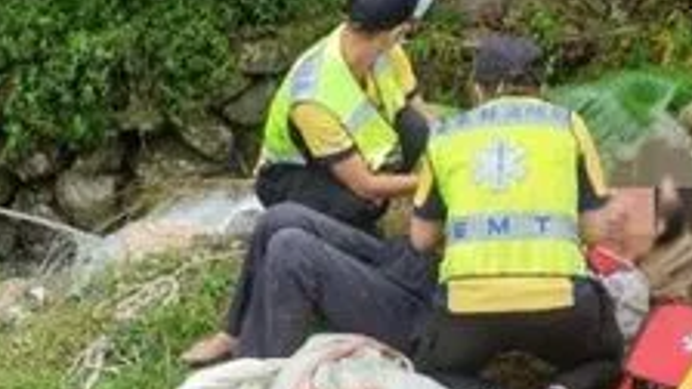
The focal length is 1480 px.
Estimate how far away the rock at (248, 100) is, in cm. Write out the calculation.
Edge pixels: (220, 117), (279, 79)
Physical size ≈ 36.0 cm
Apparent size = sqrt((279 - 220)^2 + (117 - 79)^2) = 70 px
Depth = focal length * physical size / apparent size = 1480 * 36.0 / 70 = 761.1 cm
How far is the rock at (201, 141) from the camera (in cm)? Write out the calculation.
Edge pixels: (175, 122), (236, 167)
Physical size ≈ 38.2 cm
Apparent size = sqrt((236 - 175)^2 + (167 - 122)^2) = 76 px
Depth = focal length * physical size / apparent size = 1480 * 38.2 / 76 = 743.9 cm
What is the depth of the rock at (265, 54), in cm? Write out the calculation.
Edge pixels: (237, 46), (302, 46)
Physical size ≈ 32.9 cm
Apparent size = 302 - 237 = 65 px
Depth = focal length * physical size / apparent size = 1480 * 32.9 / 65 = 749.1 cm
